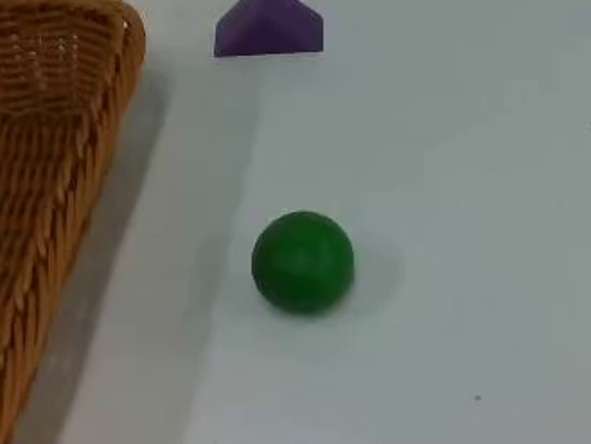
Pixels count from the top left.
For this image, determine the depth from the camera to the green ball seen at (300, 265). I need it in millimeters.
The camera is 448 millimeters from the green ball seen at (300, 265).
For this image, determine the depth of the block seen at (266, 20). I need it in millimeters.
The camera is 579 millimeters from the block seen at (266, 20).
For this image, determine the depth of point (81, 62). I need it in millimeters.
The camera is 545 millimeters from point (81, 62).
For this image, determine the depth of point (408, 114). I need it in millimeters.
The camera is 552 millimeters from point (408, 114).
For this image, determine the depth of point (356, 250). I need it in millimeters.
The camera is 494 millimeters from point (356, 250).
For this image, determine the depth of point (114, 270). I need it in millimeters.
The camera is 501 millimeters from point (114, 270).
